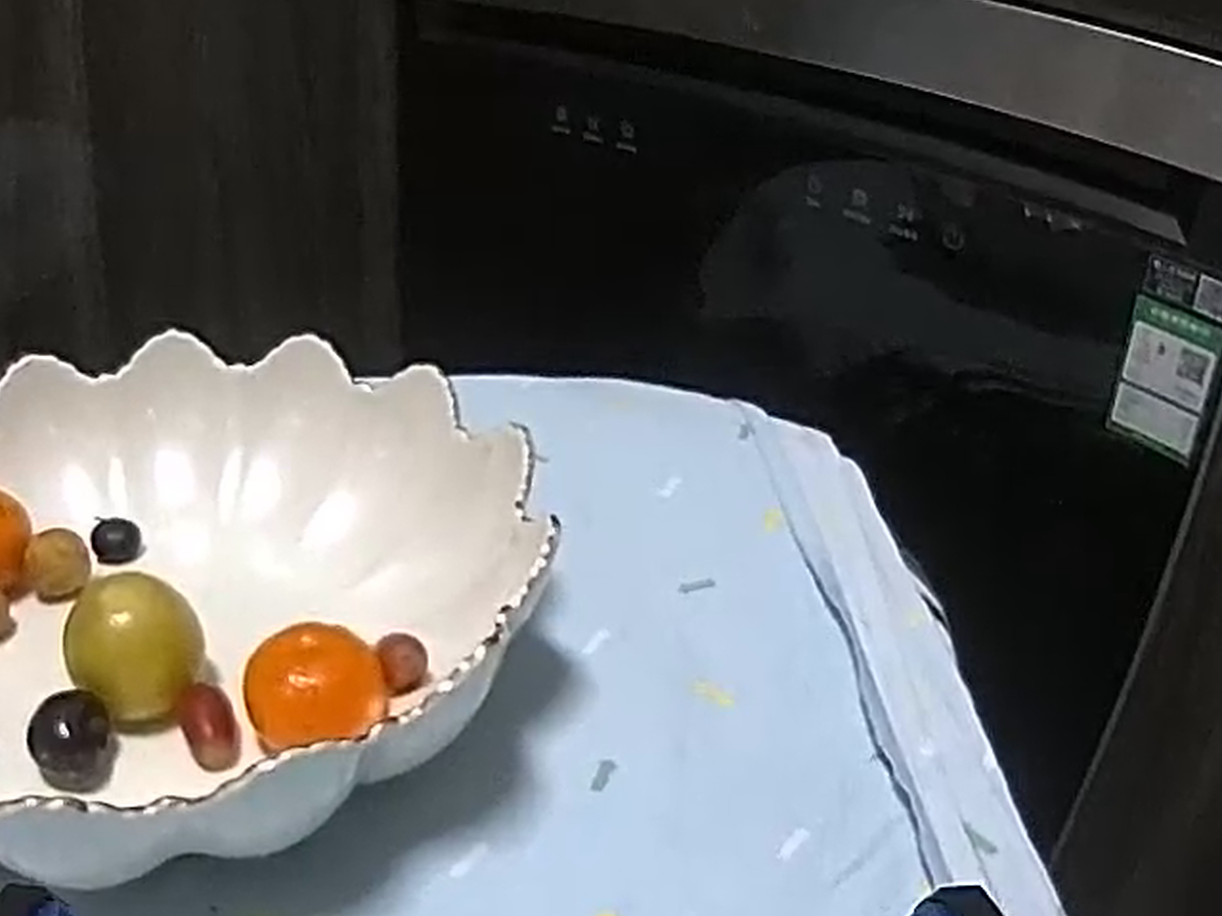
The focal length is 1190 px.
Query: with the green-yellow round fruit at pixel column 129, row 639 as reference, is the white scalloped bowl at pixel column 287, row 494 up or down in the image
(A) up
(B) down
Result: (A)
Query: Would you say the green-yellow round fruit at pixel column 129, row 639 is wider than 9.7 cm?
(A) Yes
(B) No
Result: (B)
